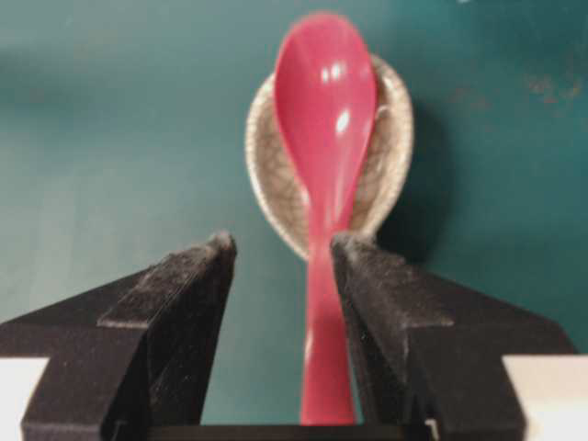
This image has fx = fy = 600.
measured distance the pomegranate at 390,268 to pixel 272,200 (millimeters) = Not in the image
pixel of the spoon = 323,118
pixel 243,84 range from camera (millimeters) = 273
